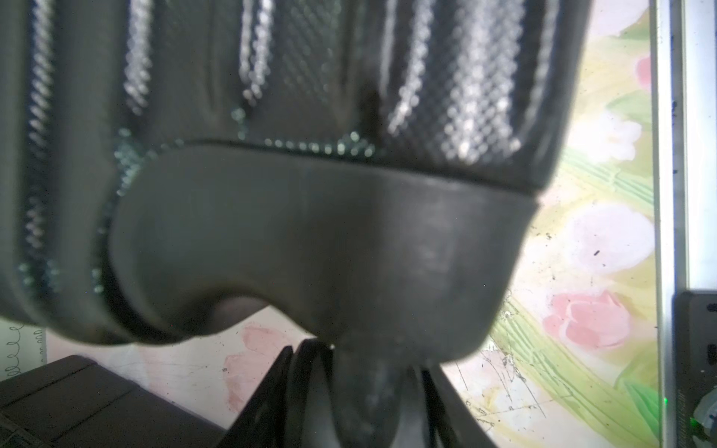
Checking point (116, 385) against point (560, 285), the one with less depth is point (560, 285).
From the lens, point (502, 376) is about 24.0 cm away.
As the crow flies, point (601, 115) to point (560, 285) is 14.5 cm.
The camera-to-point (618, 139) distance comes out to 21.7 cm.
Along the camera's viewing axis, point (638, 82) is 21.3 cm out.
